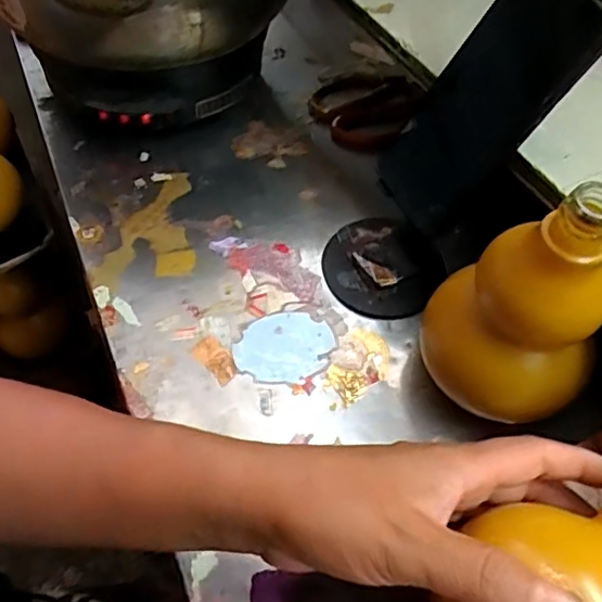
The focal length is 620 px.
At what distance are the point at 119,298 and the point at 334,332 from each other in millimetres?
160

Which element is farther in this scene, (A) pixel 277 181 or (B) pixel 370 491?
(A) pixel 277 181

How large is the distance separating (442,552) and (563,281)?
0.526 ft

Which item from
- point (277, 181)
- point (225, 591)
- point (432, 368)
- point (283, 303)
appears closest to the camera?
point (225, 591)

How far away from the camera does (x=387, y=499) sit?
0.236 m

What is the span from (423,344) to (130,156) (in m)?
0.308

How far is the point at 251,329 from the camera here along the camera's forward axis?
44.4cm

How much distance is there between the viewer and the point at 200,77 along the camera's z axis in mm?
508

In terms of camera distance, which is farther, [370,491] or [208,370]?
[208,370]

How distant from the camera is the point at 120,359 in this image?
42.3 cm

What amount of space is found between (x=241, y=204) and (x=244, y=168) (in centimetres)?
4.8

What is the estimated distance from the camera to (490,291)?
1.158 feet

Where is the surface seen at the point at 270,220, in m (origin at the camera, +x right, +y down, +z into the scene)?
(-0.025, -0.066, 0.501)

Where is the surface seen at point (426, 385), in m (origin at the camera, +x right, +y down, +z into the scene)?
(0.085, 0.057, 0.428)

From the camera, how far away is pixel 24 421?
29.3 cm

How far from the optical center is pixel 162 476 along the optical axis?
264 mm

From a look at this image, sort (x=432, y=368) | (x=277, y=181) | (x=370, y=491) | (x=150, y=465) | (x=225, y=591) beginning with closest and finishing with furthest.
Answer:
(x=370, y=491) → (x=150, y=465) → (x=225, y=591) → (x=432, y=368) → (x=277, y=181)

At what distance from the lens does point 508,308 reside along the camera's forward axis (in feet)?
1.137

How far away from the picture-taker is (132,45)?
0.457 m

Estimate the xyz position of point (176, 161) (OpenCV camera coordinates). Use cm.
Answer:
(-11.1, -12.5, 54.3)

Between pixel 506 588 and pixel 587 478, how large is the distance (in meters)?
0.085

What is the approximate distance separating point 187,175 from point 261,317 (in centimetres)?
16.3

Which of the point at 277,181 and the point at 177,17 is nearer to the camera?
the point at 177,17
